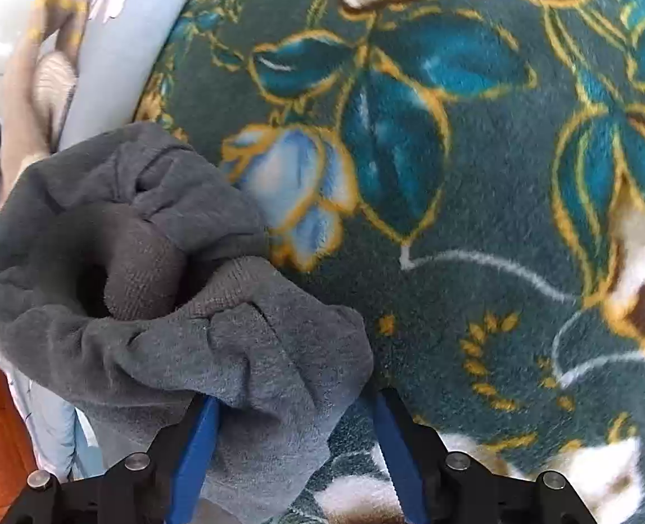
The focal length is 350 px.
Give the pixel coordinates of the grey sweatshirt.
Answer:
(161, 308)

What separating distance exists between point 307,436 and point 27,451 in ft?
4.251

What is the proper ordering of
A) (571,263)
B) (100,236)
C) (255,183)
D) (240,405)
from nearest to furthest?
1. (571,263)
2. (240,405)
3. (100,236)
4. (255,183)

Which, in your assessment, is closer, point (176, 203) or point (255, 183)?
point (176, 203)

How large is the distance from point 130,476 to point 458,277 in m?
0.107

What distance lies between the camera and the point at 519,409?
0.291 ft

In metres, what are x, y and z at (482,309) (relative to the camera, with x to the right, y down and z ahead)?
(0.049, 0.013, 0.098)

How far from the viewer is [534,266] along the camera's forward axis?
0.288ft

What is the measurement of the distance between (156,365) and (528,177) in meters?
0.124

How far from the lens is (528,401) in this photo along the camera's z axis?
8.7 cm

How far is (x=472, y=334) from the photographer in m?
0.099

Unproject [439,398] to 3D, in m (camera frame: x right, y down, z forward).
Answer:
(0.040, 0.045, 0.105)

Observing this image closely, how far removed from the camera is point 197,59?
182mm

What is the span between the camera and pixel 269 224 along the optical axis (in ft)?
0.494

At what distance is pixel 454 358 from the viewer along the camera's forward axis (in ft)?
0.338

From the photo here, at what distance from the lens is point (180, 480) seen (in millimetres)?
65

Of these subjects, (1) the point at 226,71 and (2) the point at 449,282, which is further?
(1) the point at 226,71

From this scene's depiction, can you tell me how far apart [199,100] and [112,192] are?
0.289 feet
